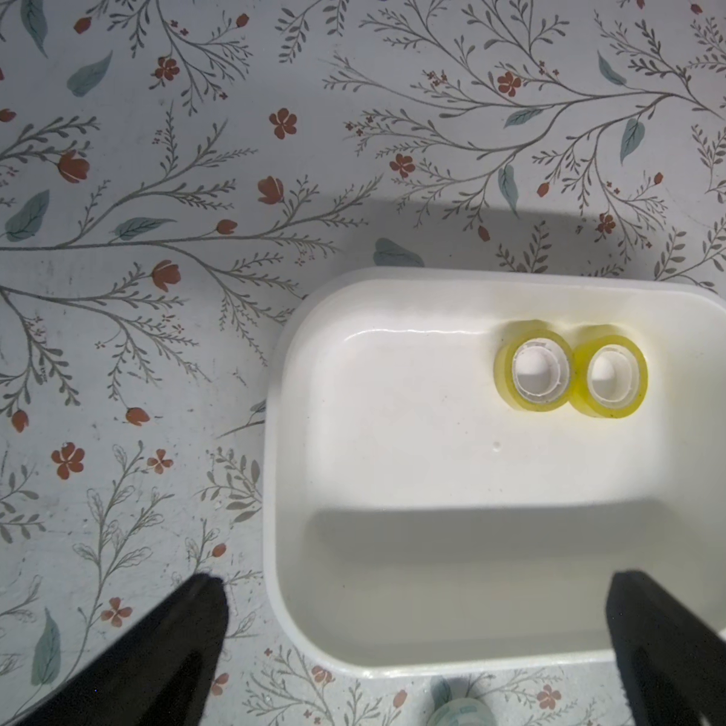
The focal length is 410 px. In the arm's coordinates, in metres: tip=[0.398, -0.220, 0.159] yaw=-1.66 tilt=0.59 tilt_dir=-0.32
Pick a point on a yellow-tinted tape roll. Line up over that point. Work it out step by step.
Yellow-tinted tape roll: pixel (584, 399)
Spot straight below the gripper: (374, 482)
Gap right in the image ≈ 0.123 m
Gap up in the image ≈ 0.045 m
Image right, in the arm's axes = (cos(yaw), sin(yaw)) = (cos(-1.66), sin(-1.66)) = (-0.089, -0.996)
Image up, in the arm's axes = (-sin(yaw), cos(yaw)) = (0.996, -0.089)
Move = gap right × image right + gap up × image up = 0.123 × (-0.089, -0.996) + 0.045 × (0.996, -0.089) = (0.034, -0.127) m
Target = tip + move = (0.398, -0.220) + (0.034, -0.127) = (0.432, -0.347) m
Length of the move = √(0.034² + (-0.127)²) = 0.131 m
Lined up already (within 0.02 m)? 0.131 ≥ 0.02, so no
